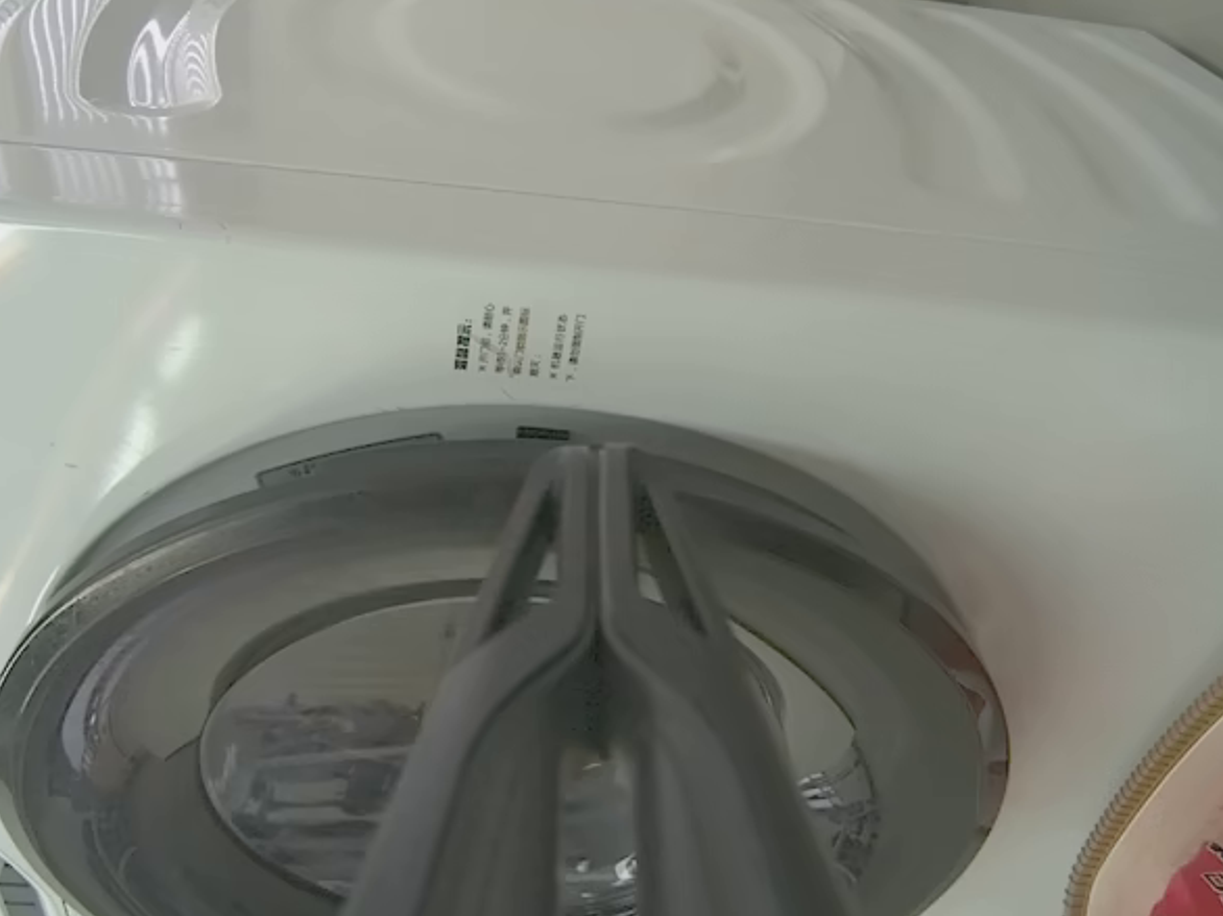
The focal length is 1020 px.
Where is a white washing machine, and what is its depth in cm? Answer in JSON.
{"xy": [142, 232], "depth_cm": 36.0}
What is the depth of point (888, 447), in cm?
40.6
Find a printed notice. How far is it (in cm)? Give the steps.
Position in the image: (514, 336)
Endpoints: (453, 334), (583, 348)
Size in pixels = sqrt((583 - 453)^2 + (348 - 334)^2) = 131 px
Physical size ≈ 4.9 cm
Depth = focal length * physical size / size in pixels = 1020 * 4.9 / 131 = 38.2 cm
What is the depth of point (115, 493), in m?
0.414
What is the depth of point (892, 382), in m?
0.393
